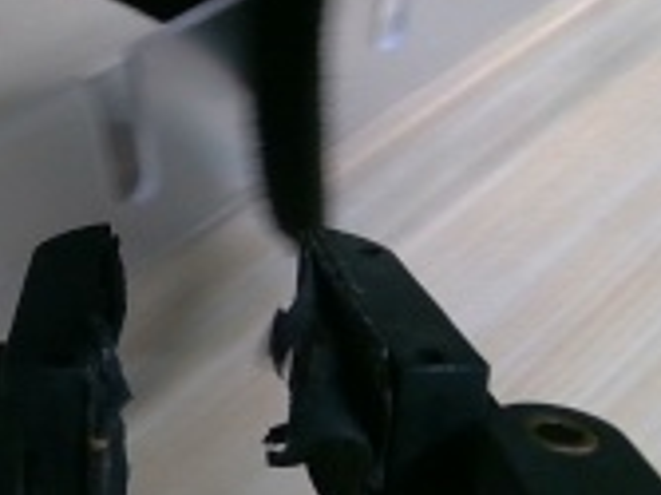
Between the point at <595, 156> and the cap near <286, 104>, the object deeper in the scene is the point at <595, 156>.
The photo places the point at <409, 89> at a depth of 24.9 cm.
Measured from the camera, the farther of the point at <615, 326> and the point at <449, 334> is the point at <615, 326>.
